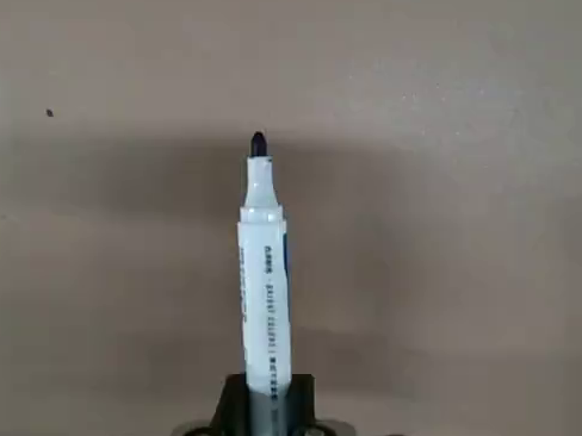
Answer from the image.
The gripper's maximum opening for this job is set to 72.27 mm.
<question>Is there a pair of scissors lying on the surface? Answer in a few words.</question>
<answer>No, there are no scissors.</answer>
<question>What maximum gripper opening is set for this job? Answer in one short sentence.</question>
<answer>The maximum gripper opening is set to 72.27 mm.</answer>
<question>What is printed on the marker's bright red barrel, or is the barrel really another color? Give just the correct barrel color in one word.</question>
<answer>White</answer>
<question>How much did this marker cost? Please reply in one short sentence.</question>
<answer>The photo can't tell me what the marker cost.</answer>
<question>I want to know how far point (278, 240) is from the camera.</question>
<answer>Roughly 5.3 inches</answer>
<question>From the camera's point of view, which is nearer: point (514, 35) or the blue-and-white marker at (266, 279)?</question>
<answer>The blue-and-white marker at (266, 279)</answer>
